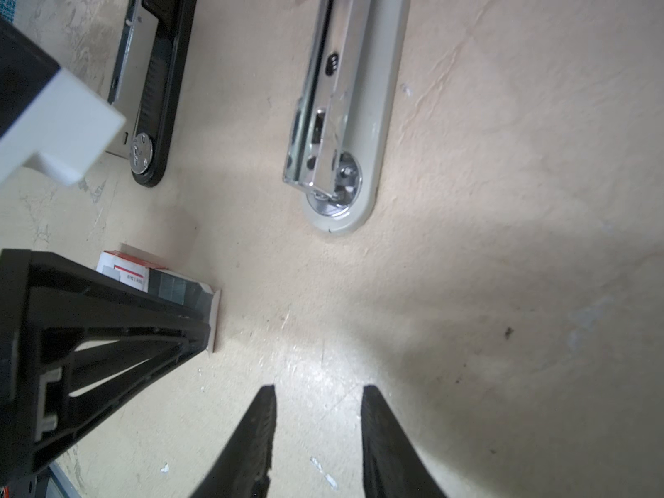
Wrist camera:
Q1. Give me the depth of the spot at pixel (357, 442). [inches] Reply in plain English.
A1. In this image, the depth of the spot at pixel (357, 442) is roughly 5.0 in.

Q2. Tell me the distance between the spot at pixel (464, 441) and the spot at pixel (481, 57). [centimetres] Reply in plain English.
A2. Straight-line distance, the spot at pixel (464, 441) to the spot at pixel (481, 57): 13.7 cm.

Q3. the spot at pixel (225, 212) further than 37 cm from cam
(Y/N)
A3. N

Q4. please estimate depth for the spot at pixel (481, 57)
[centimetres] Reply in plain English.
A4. The spot at pixel (481, 57) has a depth from the camera of 11.1 cm.

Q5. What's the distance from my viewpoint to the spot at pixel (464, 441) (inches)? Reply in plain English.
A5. In camera coordinates, the spot at pixel (464, 441) has a depth of 4.2 in.

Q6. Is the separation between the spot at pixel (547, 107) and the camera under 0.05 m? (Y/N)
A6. N

